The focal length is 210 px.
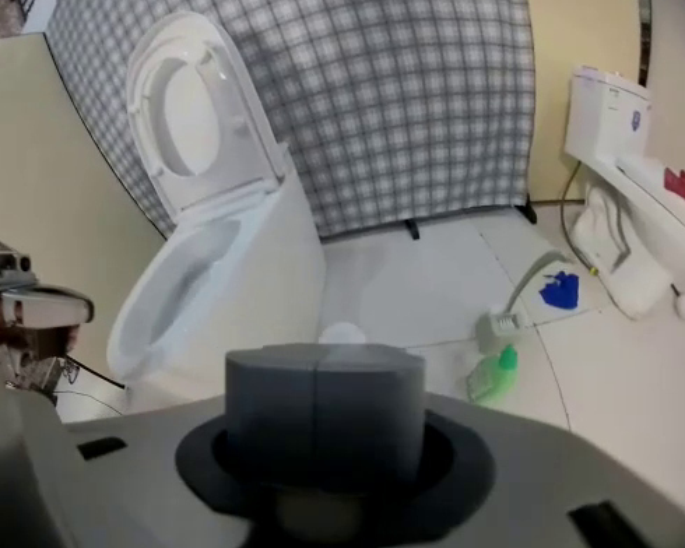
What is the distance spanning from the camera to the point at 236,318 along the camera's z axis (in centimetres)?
30.8

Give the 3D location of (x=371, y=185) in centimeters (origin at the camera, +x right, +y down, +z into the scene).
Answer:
(11.3, -34.5, 78.5)

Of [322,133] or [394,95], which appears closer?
[394,95]

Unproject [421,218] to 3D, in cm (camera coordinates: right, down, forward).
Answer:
(36.7, -25.7, 93.8)

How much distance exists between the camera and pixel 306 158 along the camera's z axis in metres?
0.710

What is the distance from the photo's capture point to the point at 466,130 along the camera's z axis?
605 mm

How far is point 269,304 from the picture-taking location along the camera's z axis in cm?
40.4

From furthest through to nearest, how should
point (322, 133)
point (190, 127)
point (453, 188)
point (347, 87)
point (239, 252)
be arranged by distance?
1. point (453, 188)
2. point (322, 133)
3. point (347, 87)
4. point (190, 127)
5. point (239, 252)

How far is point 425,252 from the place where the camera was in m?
0.814

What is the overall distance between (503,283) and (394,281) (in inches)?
15.17

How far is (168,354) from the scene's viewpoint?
204mm

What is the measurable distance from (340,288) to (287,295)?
0.332 m

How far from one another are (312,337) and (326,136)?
675mm

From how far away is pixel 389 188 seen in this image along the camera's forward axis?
789 millimetres

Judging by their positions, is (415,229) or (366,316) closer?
(366,316)

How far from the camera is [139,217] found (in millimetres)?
918

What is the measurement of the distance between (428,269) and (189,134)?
0.878 metres

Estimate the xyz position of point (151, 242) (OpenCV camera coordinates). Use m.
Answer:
(-1.148, -0.199, 0.995)

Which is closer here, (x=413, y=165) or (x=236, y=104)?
(x=236, y=104)

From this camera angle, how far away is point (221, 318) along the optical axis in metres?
0.275

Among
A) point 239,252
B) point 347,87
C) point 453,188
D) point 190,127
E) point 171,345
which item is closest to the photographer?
point 171,345

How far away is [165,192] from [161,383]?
570 mm

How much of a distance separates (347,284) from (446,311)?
0.366m
